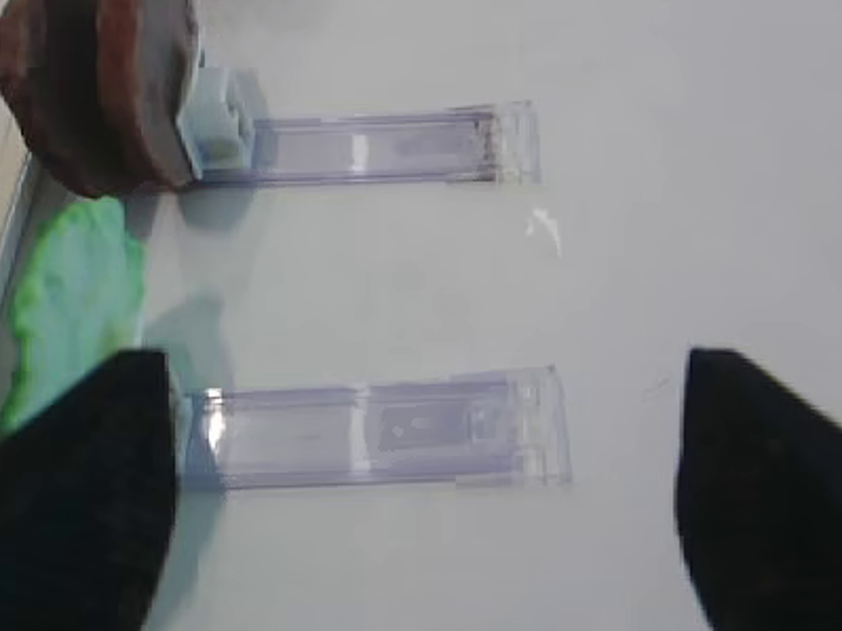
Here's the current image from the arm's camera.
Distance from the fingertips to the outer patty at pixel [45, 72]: 28 cm.
